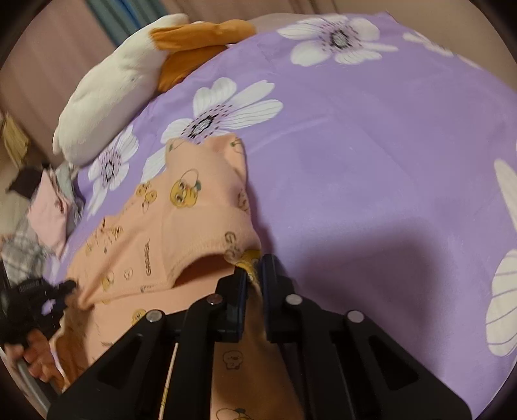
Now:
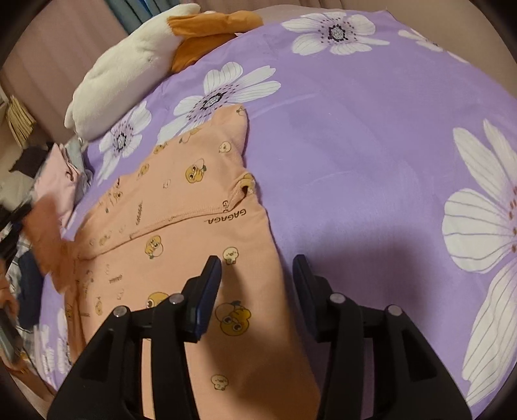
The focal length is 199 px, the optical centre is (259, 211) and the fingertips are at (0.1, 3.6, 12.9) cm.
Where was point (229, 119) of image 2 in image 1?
[222, 155]
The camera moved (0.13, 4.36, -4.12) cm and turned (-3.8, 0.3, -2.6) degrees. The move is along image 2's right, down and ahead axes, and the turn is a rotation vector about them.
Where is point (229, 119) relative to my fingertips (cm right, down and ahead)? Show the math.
Same point in image 1: (222, 155)
Lens distortion: too large to triangulate
Depth ≈ 21.5 cm
Right of the camera ≈ -3.5 cm
Down from the camera ≈ -10.9 cm
From the fingertips = (right, down, depth) − fingertips = (-3.5, -10.9, 21.5) − (0.1, 3.6, 12.9) = (-3.6, -14.5, 8.6) cm
Between the fingers? no
